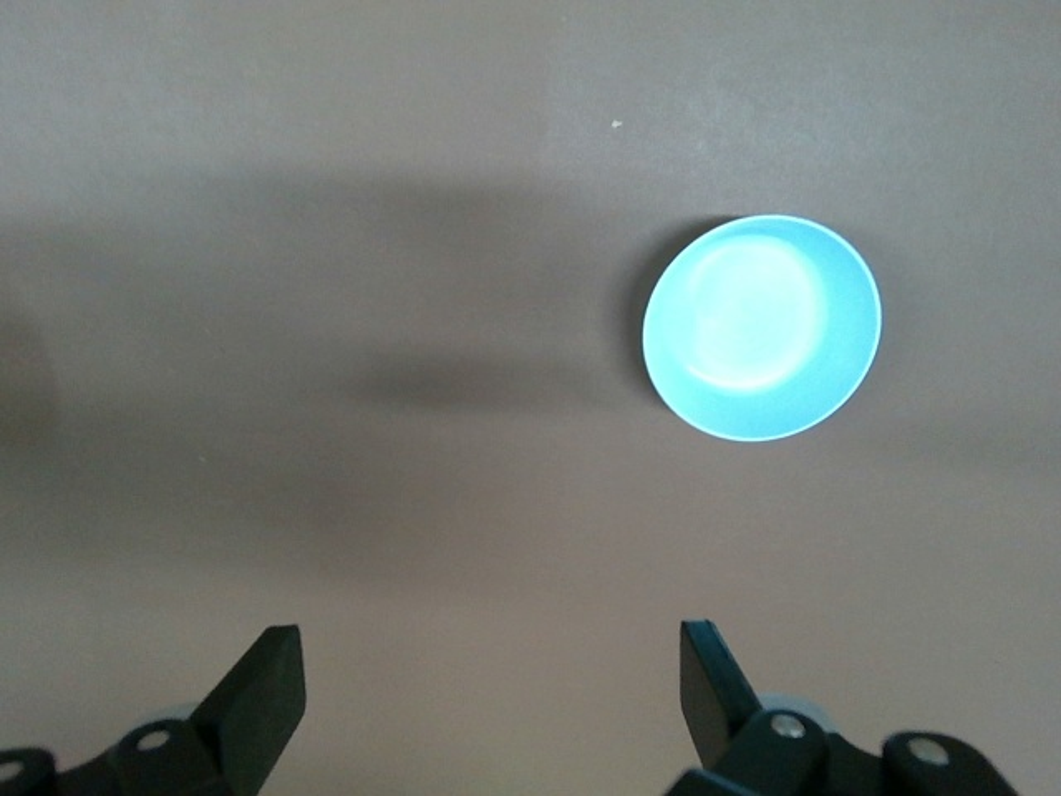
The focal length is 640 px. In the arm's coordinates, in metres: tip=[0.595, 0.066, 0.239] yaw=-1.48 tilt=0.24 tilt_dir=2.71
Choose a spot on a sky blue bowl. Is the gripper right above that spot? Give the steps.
Sky blue bowl: pixel (763, 329)
Going straight down, the gripper lands at: (560, 374)
Gap right in the picture ≈ 0.115 m
Gap up in the picture ≈ 0.031 m
Picture right, in the arm's axes = (cos(yaw), sin(yaw)) = (cos(-1.48), sin(-1.48)) = (0.091, -0.996)
Picture up, in the arm's axes = (-sin(yaw), cos(yaw)) = (0.996, 0.091)
Move = gap right × picture right + gap up × picture up = 0.115 × (0.091, -0.996) + 0.031 × (0.996, 0.091) = (0.041, -0.112) m
Target = tip + move = (0.595, 0.066) + (0.041, -0.112) = (0.636, -0.046) m
Length of the move = √(0.041² + (-0.112)²) = 0.119 m
Lined up (within 0.02 m)? 0.119 ≥ 0.02, so no
